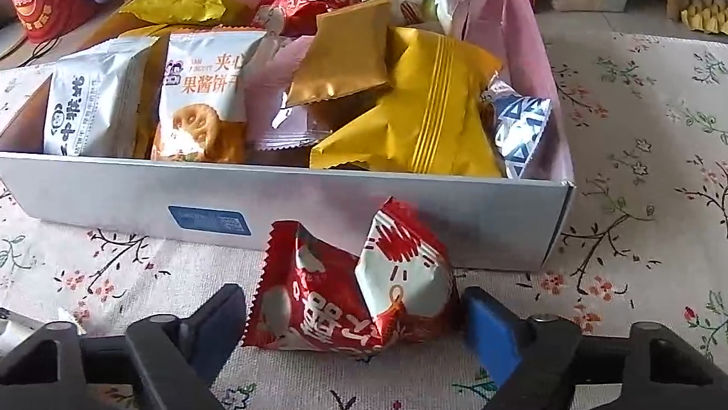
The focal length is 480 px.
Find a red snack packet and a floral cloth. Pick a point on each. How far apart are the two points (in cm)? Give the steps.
Red snack packet: at (321, 297), depth ≈ 12.3 cm
Floral cloth: at (721, 216), depth ≈ 17.6 cm
Offset across the image ≈ 18.0 cm
Depth offset = 17.6 − 12.3 = 5.3 cm
Distance = √(offset across the image² + depth offset²) = √(18.0² + 5.3²) = 18.8 cm
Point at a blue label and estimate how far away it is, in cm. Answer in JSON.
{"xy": [228, 222], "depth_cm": 17.2}
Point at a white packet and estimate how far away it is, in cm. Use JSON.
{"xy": [96, 85], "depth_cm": 19.0}
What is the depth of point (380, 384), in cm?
14.4
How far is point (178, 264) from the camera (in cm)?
18.5
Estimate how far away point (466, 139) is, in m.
0.164
